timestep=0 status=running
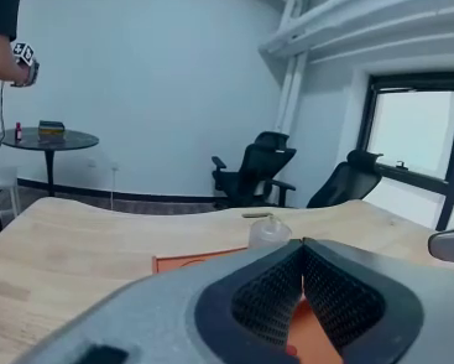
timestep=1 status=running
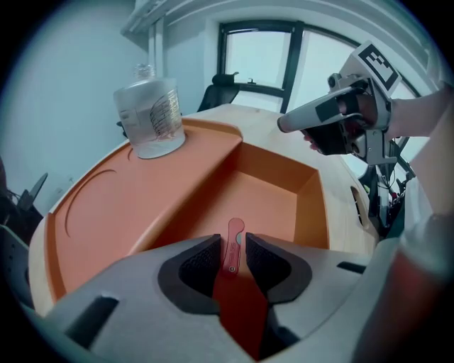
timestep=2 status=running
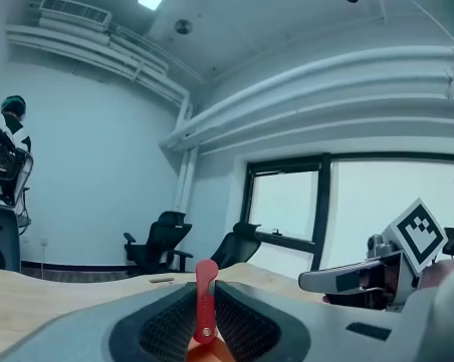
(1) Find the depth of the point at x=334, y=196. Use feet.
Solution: 4.3
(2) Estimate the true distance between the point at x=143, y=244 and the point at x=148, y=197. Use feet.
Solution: 2.3
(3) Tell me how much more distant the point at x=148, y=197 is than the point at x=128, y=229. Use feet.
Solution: 0.9
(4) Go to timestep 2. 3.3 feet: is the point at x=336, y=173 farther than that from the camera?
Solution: yes
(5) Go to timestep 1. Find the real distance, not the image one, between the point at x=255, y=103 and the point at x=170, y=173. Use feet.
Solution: 5.0
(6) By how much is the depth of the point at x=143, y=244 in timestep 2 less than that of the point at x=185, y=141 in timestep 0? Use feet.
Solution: 1.4
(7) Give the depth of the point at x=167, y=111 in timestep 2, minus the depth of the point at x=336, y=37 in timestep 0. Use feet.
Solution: 4.0
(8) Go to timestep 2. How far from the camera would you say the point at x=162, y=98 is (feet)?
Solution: 7.5
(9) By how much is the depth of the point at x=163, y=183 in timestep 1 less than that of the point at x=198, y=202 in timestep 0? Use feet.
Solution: 7.4
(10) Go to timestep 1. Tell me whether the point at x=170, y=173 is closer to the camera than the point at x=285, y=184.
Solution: yes
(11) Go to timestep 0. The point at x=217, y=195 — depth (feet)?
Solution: 7.8
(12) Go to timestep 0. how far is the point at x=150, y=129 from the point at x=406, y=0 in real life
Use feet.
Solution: 7.8
